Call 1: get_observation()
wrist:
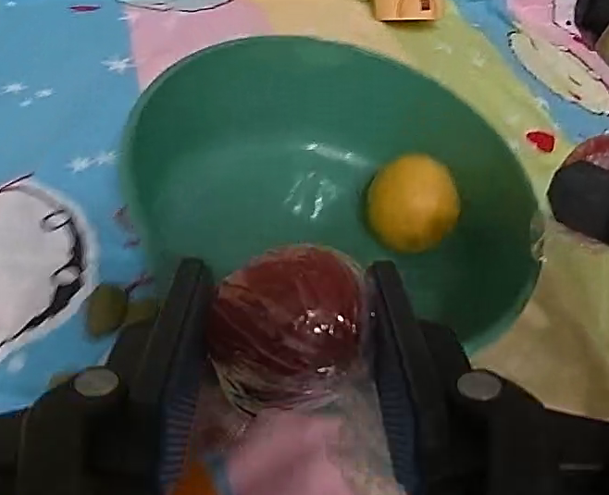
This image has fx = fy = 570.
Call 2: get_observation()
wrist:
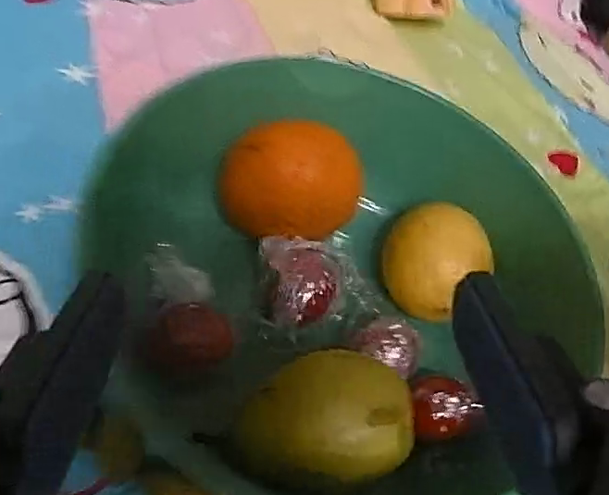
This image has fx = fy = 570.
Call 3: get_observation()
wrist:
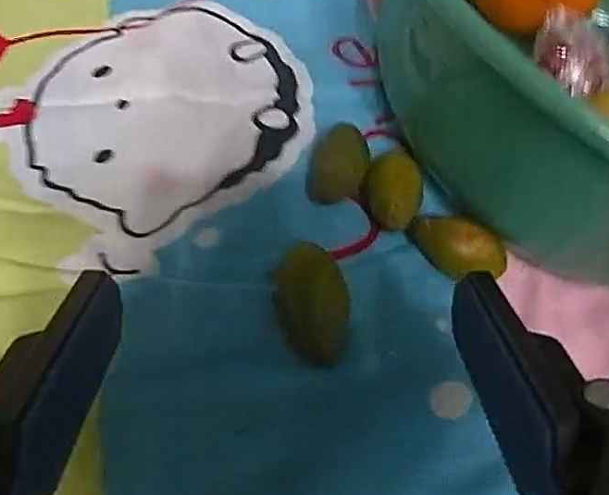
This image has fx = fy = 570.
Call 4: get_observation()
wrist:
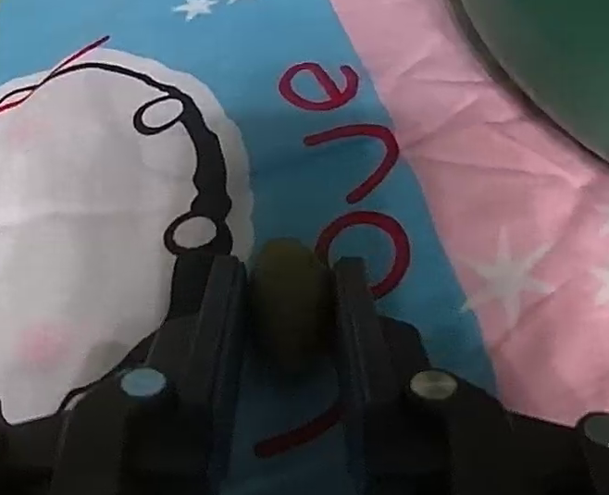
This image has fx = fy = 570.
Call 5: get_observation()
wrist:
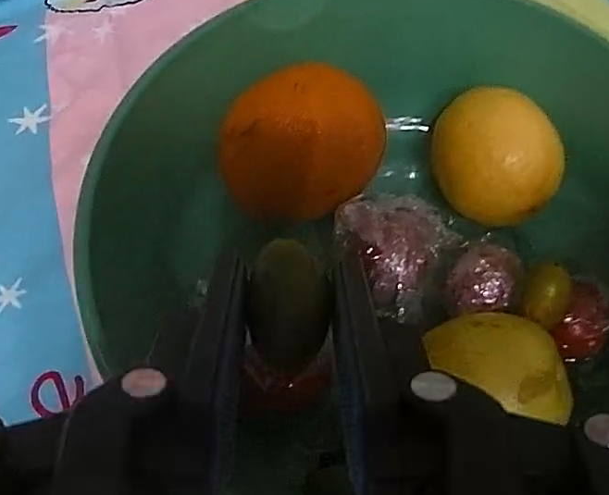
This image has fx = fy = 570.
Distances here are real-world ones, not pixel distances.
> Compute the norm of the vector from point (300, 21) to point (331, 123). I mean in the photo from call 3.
~0.059 m
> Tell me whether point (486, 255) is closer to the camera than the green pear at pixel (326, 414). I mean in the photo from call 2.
no
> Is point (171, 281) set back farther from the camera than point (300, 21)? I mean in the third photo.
no
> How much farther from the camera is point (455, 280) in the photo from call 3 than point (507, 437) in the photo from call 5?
0.105 m
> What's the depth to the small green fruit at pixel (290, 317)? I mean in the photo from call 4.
~0.115 m
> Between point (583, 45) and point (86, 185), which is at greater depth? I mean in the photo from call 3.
point (583, 45)
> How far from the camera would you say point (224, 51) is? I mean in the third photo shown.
~0.210 m
